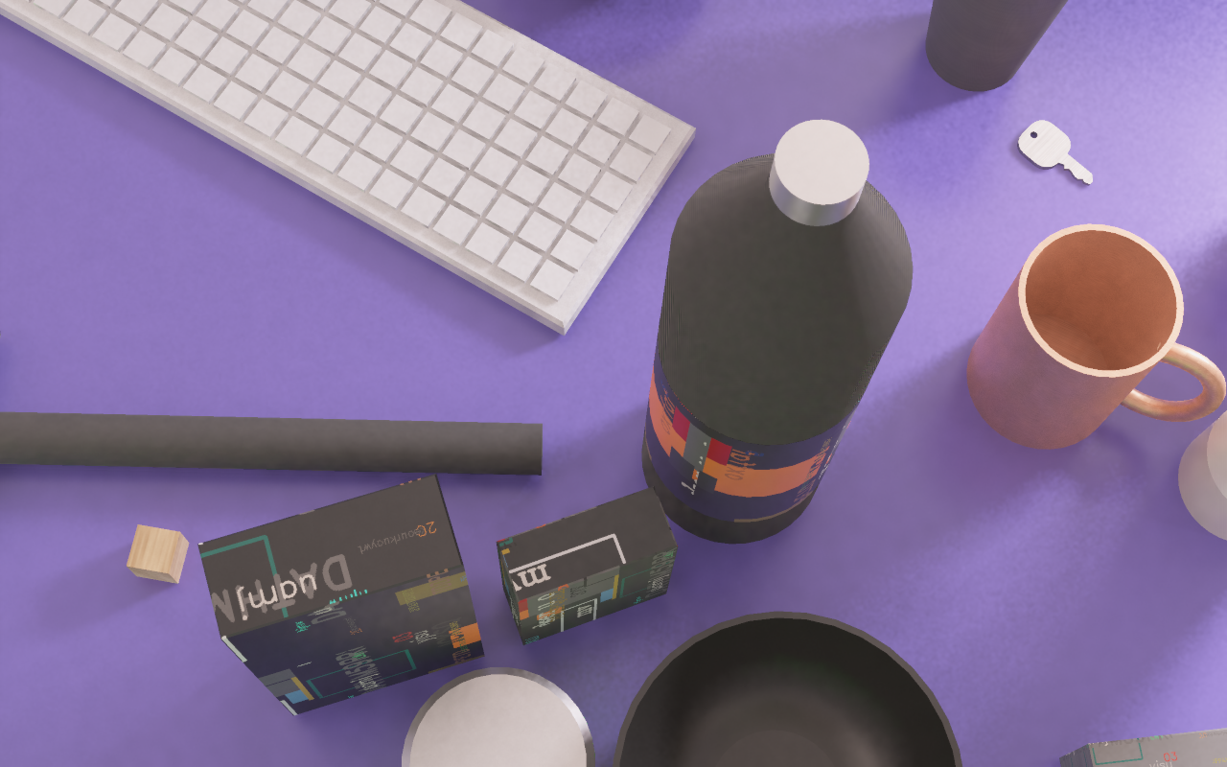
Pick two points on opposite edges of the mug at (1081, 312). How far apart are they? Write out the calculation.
Real size ≈ 9.4 cm
Opposite edges: (1064, 229), (1104, 420)
Size in pixels = √((1104 − 1064)² + (420 − 229)²) = 195 px
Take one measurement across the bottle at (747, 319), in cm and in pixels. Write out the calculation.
Real size ≈ 8.6 cm
Opposite edges: (666, 279), (870, 379)
Size in pixels = √((870 − 666)² + (379 − 279)²) = 227 px
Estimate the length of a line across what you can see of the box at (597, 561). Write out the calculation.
Real size ≈ 7.6 cm
Opposite edges: (505, 595), (673, 535)
Size in pixels = √((673 − 505)² + (595 − 535)²) = 178 px
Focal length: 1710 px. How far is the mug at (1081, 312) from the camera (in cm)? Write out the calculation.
Depth = focal length × real size ÷ size in pixels = 1710 × 9.4 ÷ 195 = 82.4 cm
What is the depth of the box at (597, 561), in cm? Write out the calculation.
Depth = focal length × real size ÷ size in pixels = 1710 × 7.6 ÷ 178 = 73.0 cm
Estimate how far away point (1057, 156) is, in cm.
89.0
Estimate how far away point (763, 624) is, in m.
0.758
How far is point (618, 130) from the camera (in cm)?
87.3
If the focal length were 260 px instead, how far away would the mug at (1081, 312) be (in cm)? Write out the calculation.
Depth = focal length × real size ÷ size in pixels = 260 × 9.4 ÷ 195 = 12.5 cm
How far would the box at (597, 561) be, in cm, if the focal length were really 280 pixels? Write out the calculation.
Depth = focal length × real size ÷ size in pixels = 280 × 7.6 ÷ 178 = 12.0 cm
